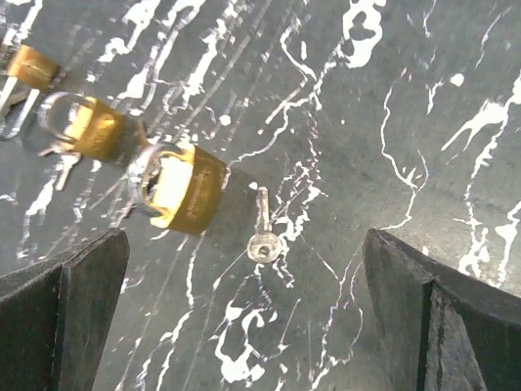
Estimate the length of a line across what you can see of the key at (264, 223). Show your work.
Actual size: about 4.3 cm
Endpoints: (264, 188), (264, 262)
Apparent size = 262 - 188 = 74 px
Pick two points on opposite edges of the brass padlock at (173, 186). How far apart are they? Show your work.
Actual size: about 4.6 cm
Endpoints: (165, 227), (183, 143)
Apparent size = sqrt((183 - 165)^2 + (227 - 143)^2) = 86 px
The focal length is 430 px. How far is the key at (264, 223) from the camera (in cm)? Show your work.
Distance from the camera = focal length * actual size / apparent size = 430 * 4.3 / 74 = 25.0 cm
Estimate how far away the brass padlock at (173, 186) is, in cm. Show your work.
Distance from the camera = focal length * actual size / apparent size = 430 * 4.6 / 86 = 23.0 cm
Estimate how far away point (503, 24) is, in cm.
22.2
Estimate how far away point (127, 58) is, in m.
0.313
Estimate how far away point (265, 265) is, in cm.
24.0
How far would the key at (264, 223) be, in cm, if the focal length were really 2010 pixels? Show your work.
Distance from the camera = focal length * actual size / apparent size = 2010 * 4.3 / 74 = 116.8 cm
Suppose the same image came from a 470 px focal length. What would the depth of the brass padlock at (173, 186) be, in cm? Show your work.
Distance from the camera = focal length * actual size / apparent size = 470 * 4.6 / 86 = 25.1 cm
